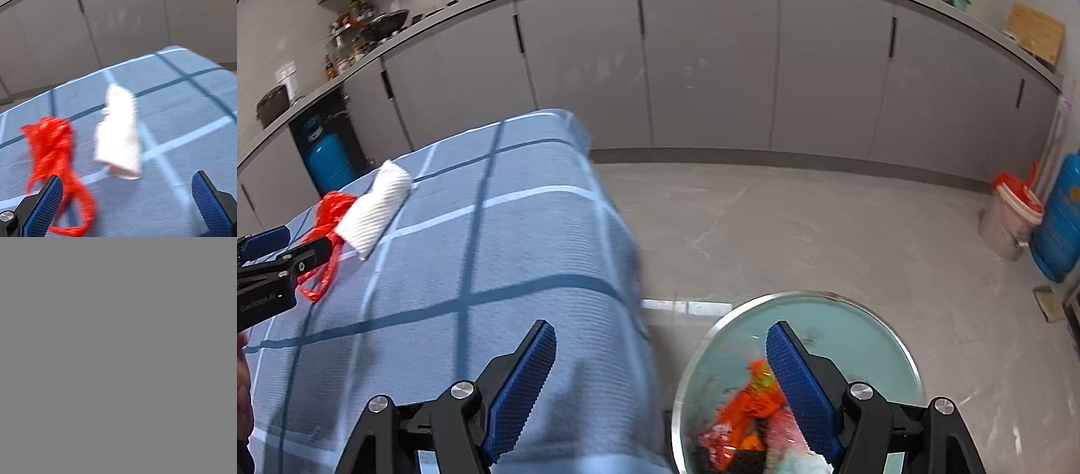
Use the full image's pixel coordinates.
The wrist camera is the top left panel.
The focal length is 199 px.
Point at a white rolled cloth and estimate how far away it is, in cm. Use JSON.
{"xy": [120, 134], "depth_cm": 19.3}
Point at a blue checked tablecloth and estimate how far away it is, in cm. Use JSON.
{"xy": [192, 112], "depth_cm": 23.6}
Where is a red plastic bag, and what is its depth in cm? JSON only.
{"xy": [55, 156], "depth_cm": 19.7}
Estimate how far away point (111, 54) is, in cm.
110.0
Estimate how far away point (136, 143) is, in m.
0.20
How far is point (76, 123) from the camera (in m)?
0.27
